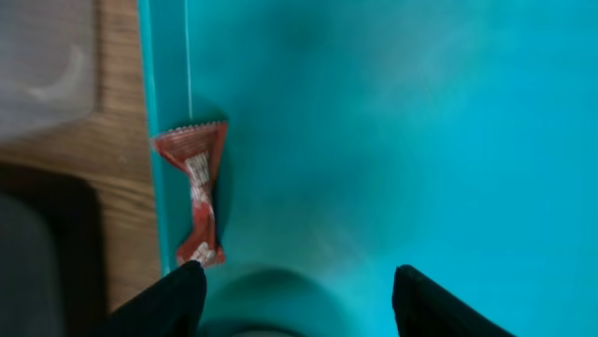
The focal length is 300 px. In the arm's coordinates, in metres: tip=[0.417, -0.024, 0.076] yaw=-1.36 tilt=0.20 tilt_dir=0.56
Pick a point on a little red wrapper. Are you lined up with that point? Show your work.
Little red wrapper: pixel (195, 196)
Spot straight below the gripper: (308, 192)
Offset right in the image ≈ -0.059 m
Offset up in the image ≈ 0.002 m
Image right, in the arm's axes = (cos(yaw), sin(yaw)) = (cos(-1.36), sin(-1.36)) = (0.209, -0.978)
Image up, in the arm's axes = (-sin(yaw), cos(yaw)) = (0.978, 0.209)
Move = offset right × image right + offset up × image up = -0.059 × (0.209, -0.978) + 0.002 × (0.978, 0.209) = (-0.010, 0.058) m
Goal = tip + move = (0.417, -0.024) + (-0.010, 0.058) = (0.407, 0.034) m
Length of the move = √((-0.010)² + 0.058²) = 0.059 m
Lined up (within 0.02 m)? 0.059 ≥ 0.02, so no
